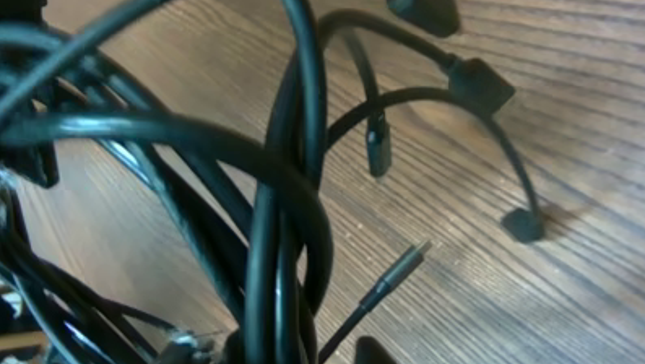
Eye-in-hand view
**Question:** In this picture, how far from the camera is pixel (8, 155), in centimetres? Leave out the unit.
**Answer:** 9.8

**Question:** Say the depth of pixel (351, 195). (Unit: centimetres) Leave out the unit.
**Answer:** 32.3

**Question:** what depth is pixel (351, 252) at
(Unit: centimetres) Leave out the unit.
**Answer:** 32.2

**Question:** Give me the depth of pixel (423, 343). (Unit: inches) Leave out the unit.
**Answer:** 11.3

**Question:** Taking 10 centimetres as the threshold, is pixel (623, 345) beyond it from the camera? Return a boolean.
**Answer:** true

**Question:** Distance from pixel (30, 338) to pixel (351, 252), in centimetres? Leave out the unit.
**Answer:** 204.8

